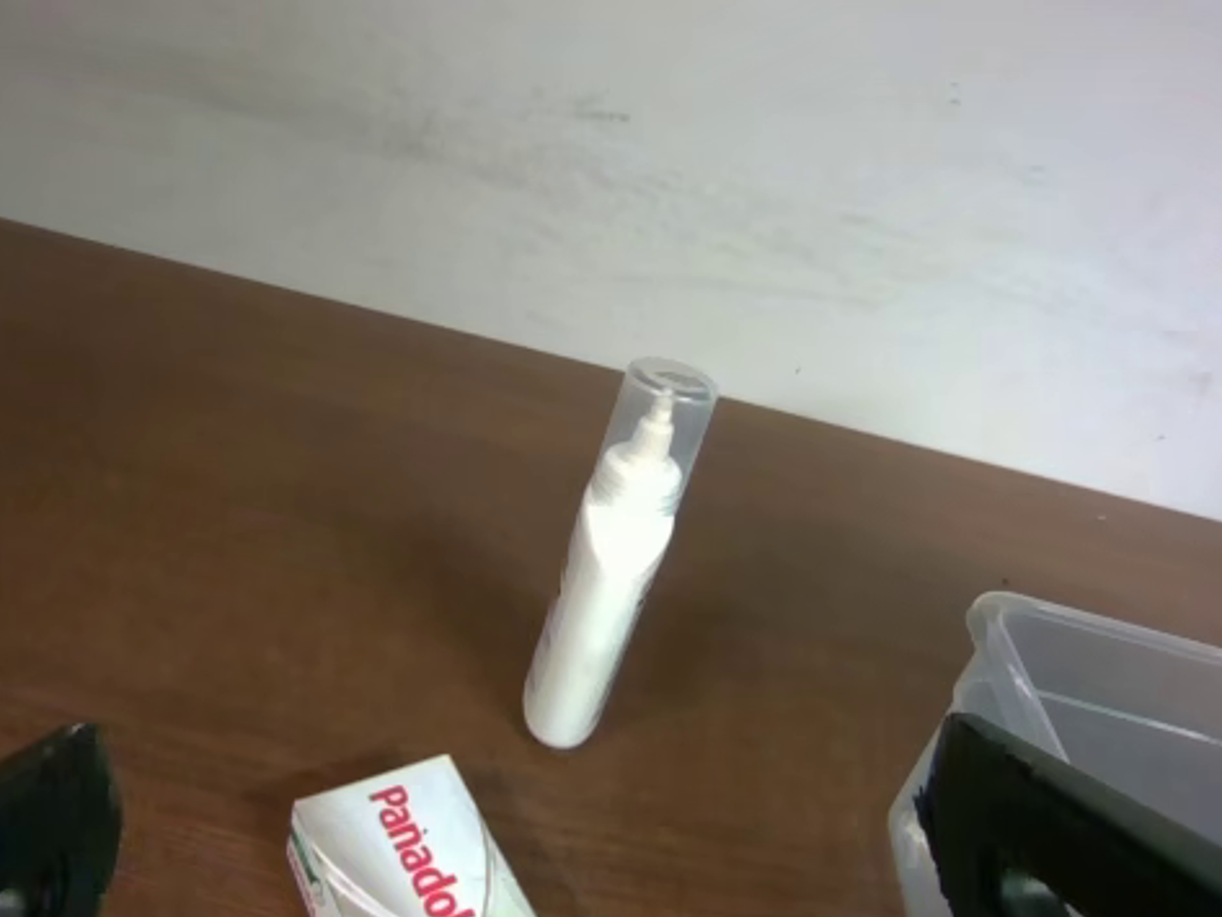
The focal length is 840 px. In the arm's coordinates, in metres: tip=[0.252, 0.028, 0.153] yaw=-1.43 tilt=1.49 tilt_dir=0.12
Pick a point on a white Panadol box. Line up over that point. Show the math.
White Panadol box: at (391, 851)
Where the gripper would land: below the picture
Gap right in the picture: about -0.009 m
Gap up in the picture: about 0.079 m
Picture right, in the arm's axes = (cos(yaw), sin(yaw)) = (cos(-1.43), sin(-1.43)) = (0.140, -0.990)
Picture up, in the arm's axes = (-sin(yaw), cos(yaw)) = (0.990, 0.140)
Move = gap right * picture right + gap up * picture up = -0.009 * (0.140, -0.990) + 0.079 * (0.990, 0.140) = (0.077, 0.020) m
New position = tip + move = (0.252, 0.028) + (0.077, 0.020) = (0.329, 0.048) m
Length of the move = sqrt(0.077^2 + 0.020^2) = 0.080 m
Lined up before the move (within 0.02 m)? 0.080 >= 0.02, so no
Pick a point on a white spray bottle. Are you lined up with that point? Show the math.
White spray bottle: at (667, 396)
Where the gripper would land: below the picture
Gap right in the picture: about 0.049 m
Gap up in the picture: about 0.167 m
Picture right, in the arm's axes = (cos(yaw), sin(yaw)) = (cos(-1.43), sin(-1.43)) = (0.140, -0.990)
Picture up, in the arm's axes = (-sin(yaw), cos(yaw)) = (0.990, 0.140)
Move = gap right * picture right + gap up * picture up = 0.049 * (0.140, -0.990) + 0.167 * (0.990, 0.140) = (0.172, -0.025) m
New position = tip + move = (0.252, 0.028) + (0.172, -0.025) = (0.424, 0.003) m
Length of the move = sqrt(0.172^2 + (-0.025)^2) = 0.174 m
Lined up (within 0.02 m)? 0.174 >= 0.02, so no
